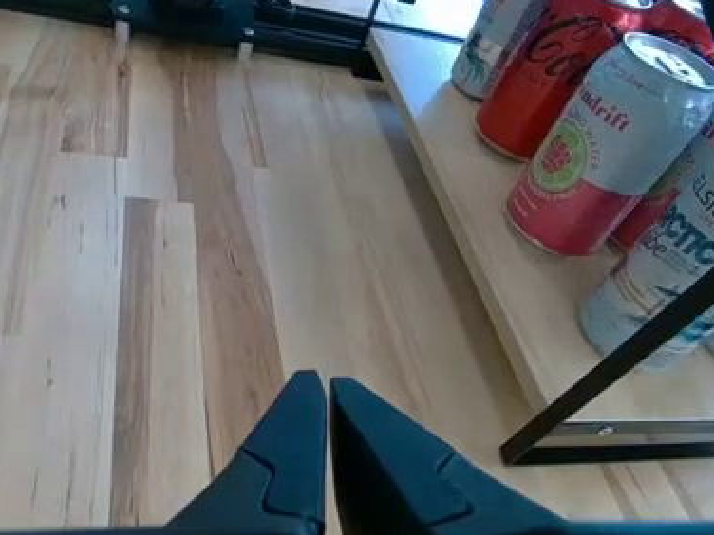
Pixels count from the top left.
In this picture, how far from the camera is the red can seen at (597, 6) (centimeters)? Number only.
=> 37.3
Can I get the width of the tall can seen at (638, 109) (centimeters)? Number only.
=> 6.2
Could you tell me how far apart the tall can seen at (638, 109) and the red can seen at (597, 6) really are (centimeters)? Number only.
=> 10.0
